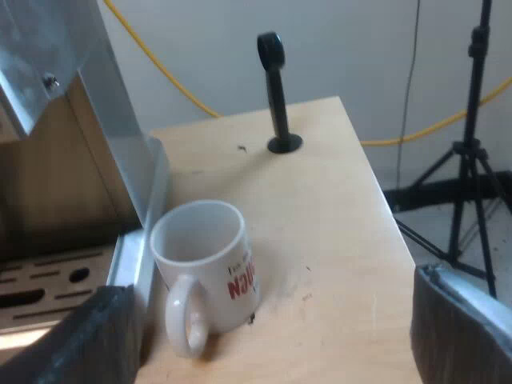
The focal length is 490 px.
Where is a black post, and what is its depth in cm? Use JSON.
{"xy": [276, 88], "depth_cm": 62.3}
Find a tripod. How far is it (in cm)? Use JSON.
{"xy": [472, 160], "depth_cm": 121.3}
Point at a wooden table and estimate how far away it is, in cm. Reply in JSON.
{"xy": [336, 208], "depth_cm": 55.7}
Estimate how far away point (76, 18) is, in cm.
41.5
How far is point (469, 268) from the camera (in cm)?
137.1
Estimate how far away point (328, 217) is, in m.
0.548
